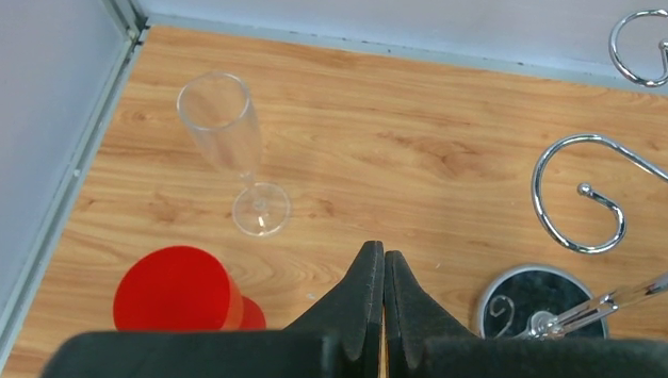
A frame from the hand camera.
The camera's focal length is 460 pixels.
farthest of the spot at column 12, row 52 and the spot at column 487, row 54: the spot at column 487, row 54
depth of the spot at column 479, row 115: 60 centimeters
deeper of the spot at column 534, row 17 and the spot at column 243, row 26: the spot at column 243, row 26
the spot at column 96, row 74 camera range: 65 centimeters
3D dist the spot at column 534, row 17 to the spot at column 479, row 115: 14 centimeters
